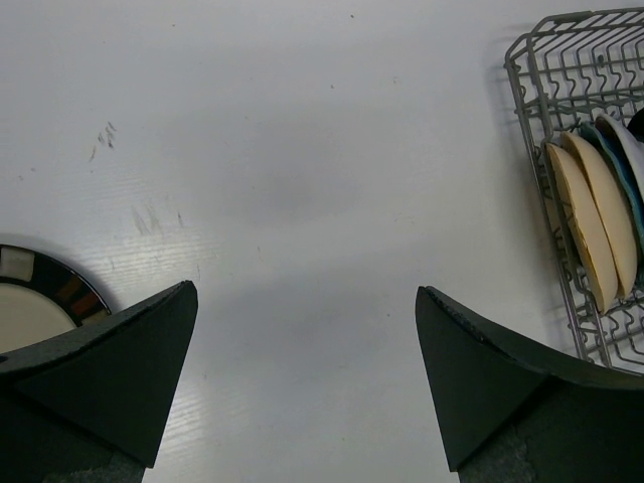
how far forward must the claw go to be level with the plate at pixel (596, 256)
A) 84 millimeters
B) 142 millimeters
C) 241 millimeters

B

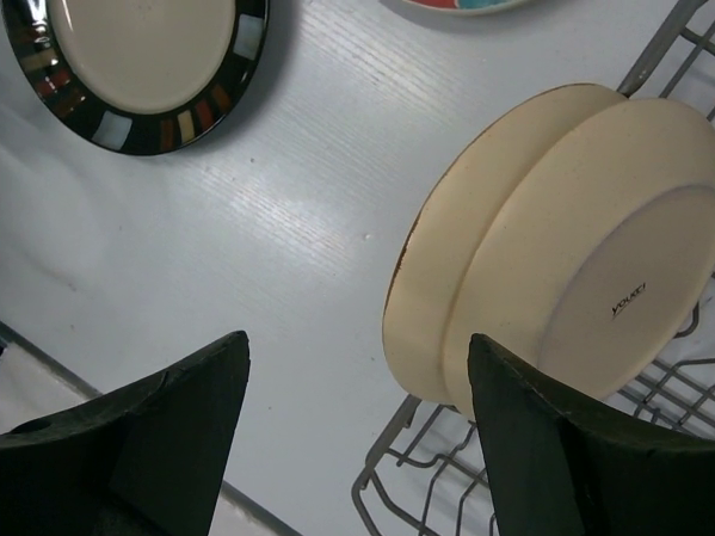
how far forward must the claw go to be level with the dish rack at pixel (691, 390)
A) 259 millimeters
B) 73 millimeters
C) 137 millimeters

B

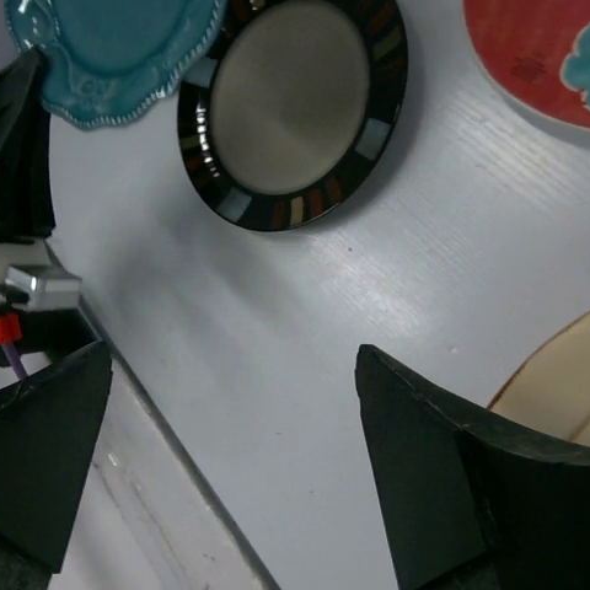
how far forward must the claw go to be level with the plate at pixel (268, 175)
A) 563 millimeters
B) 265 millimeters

B

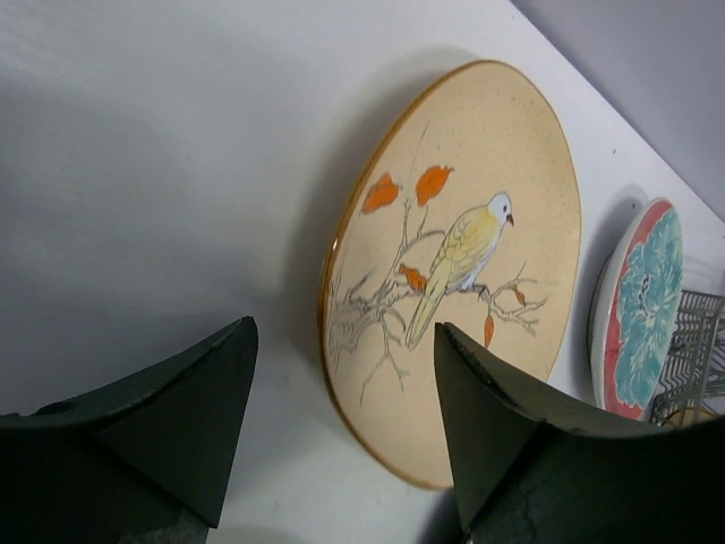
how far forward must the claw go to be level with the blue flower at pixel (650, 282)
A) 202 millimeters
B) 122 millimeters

A

